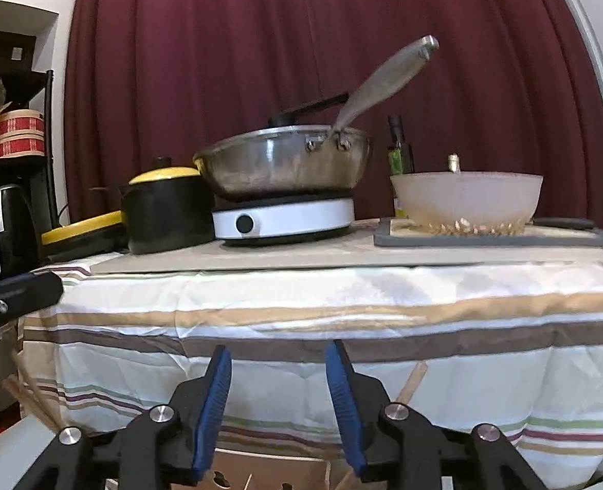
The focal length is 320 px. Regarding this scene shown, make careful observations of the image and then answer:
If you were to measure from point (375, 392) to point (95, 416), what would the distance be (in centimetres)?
67.0

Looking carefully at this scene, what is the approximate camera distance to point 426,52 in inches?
9.15

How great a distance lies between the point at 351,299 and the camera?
1.088 ft

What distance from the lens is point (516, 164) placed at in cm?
68.7

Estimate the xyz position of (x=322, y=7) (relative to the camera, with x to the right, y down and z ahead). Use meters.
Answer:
(0.074, -0.691, 0.722)

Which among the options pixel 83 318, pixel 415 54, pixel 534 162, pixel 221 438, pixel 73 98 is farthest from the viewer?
pixel 73 98

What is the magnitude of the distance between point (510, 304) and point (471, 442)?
0.855ft

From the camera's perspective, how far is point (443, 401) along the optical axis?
290mm

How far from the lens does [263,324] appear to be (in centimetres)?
34.4

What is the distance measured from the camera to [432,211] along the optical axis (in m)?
0.381

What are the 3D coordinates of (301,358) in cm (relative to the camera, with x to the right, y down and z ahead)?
(0.1, 12.4, 33.1)

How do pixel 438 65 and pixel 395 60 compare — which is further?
pixel 438 65

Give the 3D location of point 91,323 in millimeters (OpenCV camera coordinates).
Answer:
(-360, 128, 440)

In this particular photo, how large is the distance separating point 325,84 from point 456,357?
754mm

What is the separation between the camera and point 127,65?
0.918 metres

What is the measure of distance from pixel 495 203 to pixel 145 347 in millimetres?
510

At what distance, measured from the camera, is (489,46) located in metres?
0.628

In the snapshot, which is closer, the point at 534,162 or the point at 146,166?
the point at 534,162

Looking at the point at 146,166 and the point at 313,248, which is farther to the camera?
the point at 146,166

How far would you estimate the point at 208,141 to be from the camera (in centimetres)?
93.8

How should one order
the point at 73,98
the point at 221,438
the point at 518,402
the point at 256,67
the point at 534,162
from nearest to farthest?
1. the point at 518,402
2. the point at 221,438
3. the point at 534,162
4. the point at 256,67
5. the point at 73,98

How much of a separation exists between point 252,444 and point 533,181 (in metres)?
0.527

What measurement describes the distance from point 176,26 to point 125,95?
1.032 feet
